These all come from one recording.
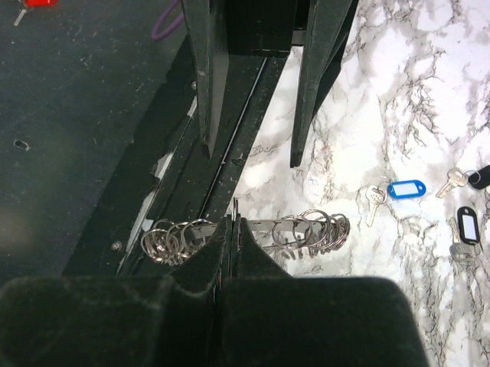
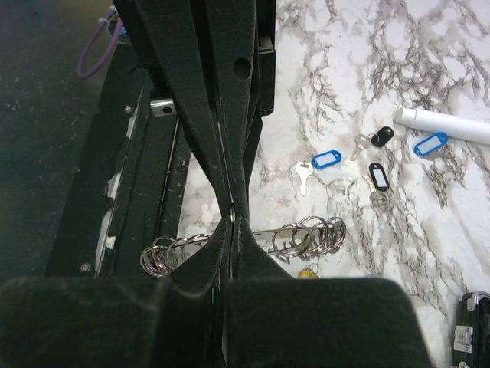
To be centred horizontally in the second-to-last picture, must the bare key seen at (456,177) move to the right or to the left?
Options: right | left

left

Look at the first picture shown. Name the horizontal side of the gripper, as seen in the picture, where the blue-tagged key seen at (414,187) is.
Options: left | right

right

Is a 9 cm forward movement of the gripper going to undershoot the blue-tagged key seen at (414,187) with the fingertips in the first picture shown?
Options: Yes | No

Yes

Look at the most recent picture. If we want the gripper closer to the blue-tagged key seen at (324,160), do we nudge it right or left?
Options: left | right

right

